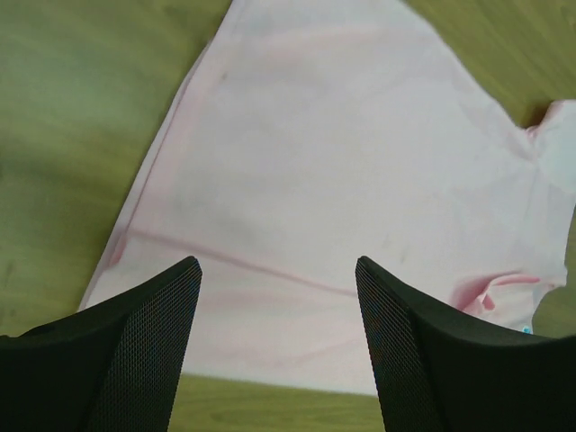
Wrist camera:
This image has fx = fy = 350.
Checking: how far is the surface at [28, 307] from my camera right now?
About 21.9 centimeters from the camera.
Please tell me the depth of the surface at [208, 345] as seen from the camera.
The surface at [208, 345] sits about 28.3 centimeters away.
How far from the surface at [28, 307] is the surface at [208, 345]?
Best guess: 12.6 centimeters.
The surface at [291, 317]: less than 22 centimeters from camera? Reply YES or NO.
NO.
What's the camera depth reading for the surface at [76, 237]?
About 22.4 centimeters.
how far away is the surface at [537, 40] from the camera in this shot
Estimated at 40.2 centimeters.
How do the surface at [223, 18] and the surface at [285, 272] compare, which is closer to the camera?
Going with the surface at [223, 18].
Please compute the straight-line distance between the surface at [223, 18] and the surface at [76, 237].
It's about 17.5 centimeters.
